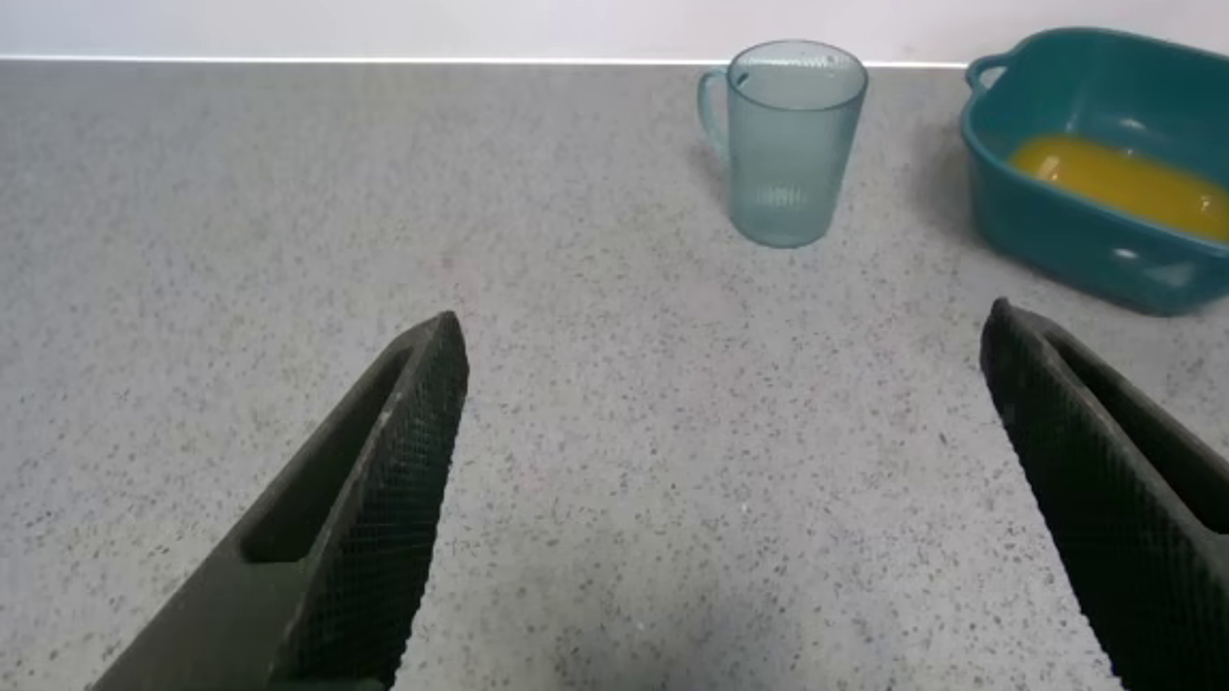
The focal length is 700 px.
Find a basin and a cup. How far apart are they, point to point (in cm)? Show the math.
Basin: pixel (1094, 211), depth: about 36.9 cm
Cup: pixel (794, 140), depth: about 40.3 cm
Difference across the image: about 16.3 cm
Depth difference = 40.3 - 36.9 = 3.4 cm
Total distance = sqrt(difference across the image^2 + depth difference^2) = sqrt(16.3^2 + 3.4^2) = 16.7 cm
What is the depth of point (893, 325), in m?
0.43
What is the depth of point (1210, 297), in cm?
38.9
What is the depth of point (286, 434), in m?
0.39
